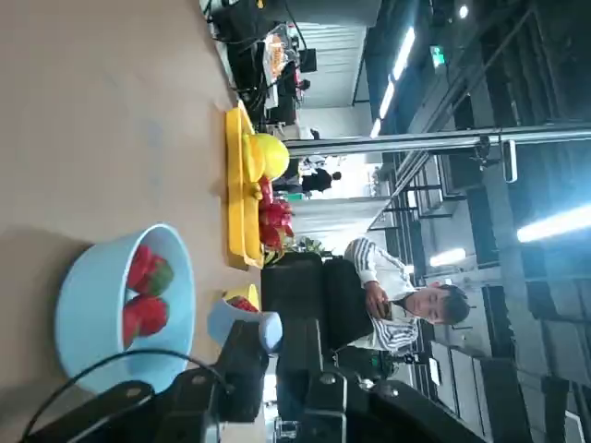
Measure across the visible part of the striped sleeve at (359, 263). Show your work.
Actual size ≈ 19.6 cm
Endpoints: (359, 238), (360, 279)
Apparent size = √((360 - 359)² + (279 - 238)²) = 41 px
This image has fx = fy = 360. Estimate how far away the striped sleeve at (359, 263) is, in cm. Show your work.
Depth = focal length × actual size / apparent size = 360 × 19.6 / 41 = 172.1 cm
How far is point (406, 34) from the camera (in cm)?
568.3
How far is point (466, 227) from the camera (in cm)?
610.2
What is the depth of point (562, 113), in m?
3.04
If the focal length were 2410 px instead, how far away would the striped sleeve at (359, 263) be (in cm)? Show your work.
Depth = focal length × actual size / apparent size = 2410 × 19.6 / 41 = 1152.1 cm
